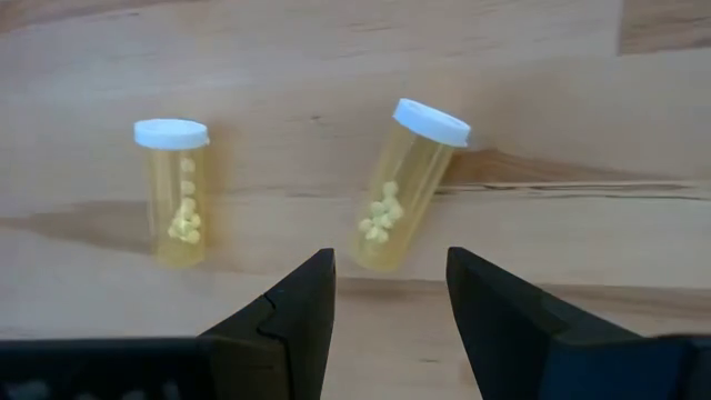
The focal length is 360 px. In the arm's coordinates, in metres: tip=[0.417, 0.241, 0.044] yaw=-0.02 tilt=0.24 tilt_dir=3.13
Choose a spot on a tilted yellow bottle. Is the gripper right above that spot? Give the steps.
Tilted yellow bottle: pixel (402, 189)
Where the gripper would land: (414, 208)
Error right in the image ≈ -0.005 m
Error up in the image ≈ 0.008 m
Image right, in the arm's axes = (cos(yaw), sin(yaw)) = (cos(-0.02), sin(-0.02)) = (1.000, -0.020)
Image up, in the arm's axes = (-sin(yaw), cos(yaw)) = (0.020, 1.000)
Move = error right · image right + error up · image up = -0.005 · (1.000, -0.020) + 0.008 · (0.020, 1.000) = (-0.005, 0.008) m
Goal = tip + move = (0.417, 0.241) + (-0.005, 0.008) = (0.412, 0.249) m
Distance to move = √((-0.005)² + 0.008²) = 0.009 m
Lined up (within 0.02 m)? 0.009 < 0.02, so yes
